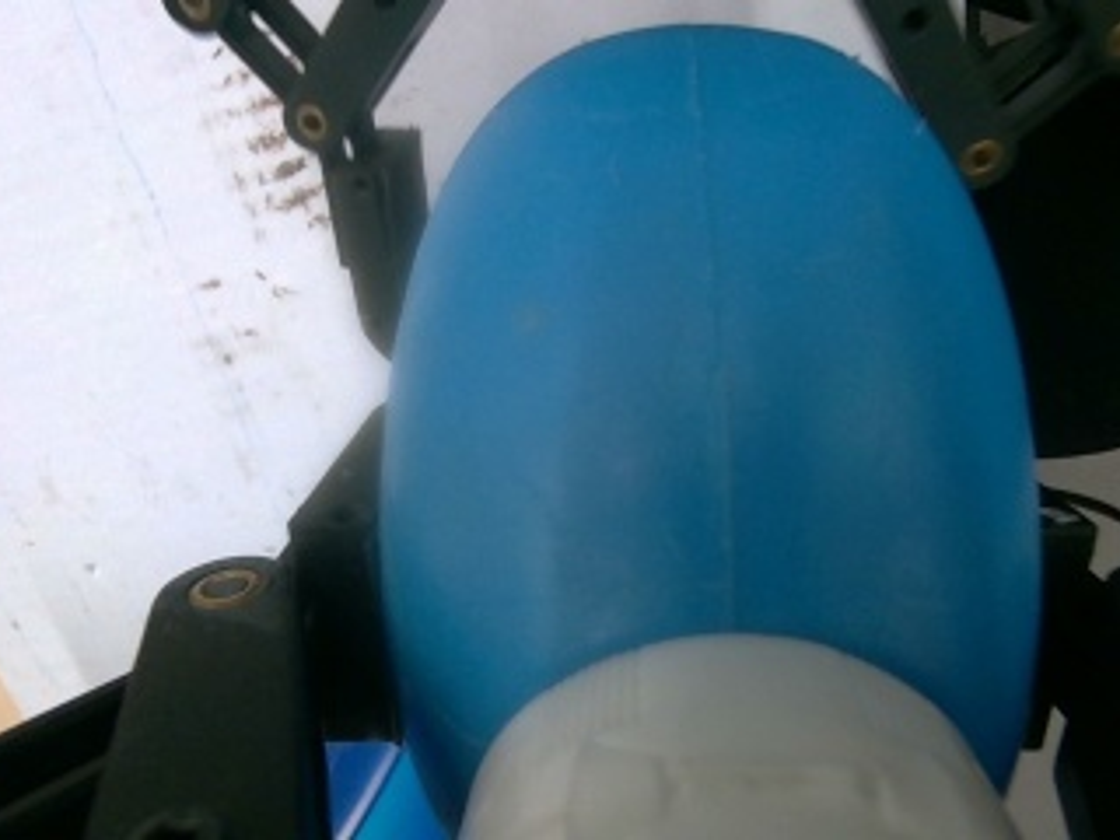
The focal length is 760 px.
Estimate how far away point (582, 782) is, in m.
0.051
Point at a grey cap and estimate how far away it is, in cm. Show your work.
Pixel: (740, 743)
Endpoints: (498, 736), (960, 736)
Size in pixels = 960 - 498 = 462 px
True size: about 3.5 cm
Distance = focal length * true size / size in pixels = 760 * 3.5 / 462 = 5.8 cm
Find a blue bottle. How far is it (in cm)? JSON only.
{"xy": [705, 404], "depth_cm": 6.5}
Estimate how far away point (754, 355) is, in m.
0.066
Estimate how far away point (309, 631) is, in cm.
7.5
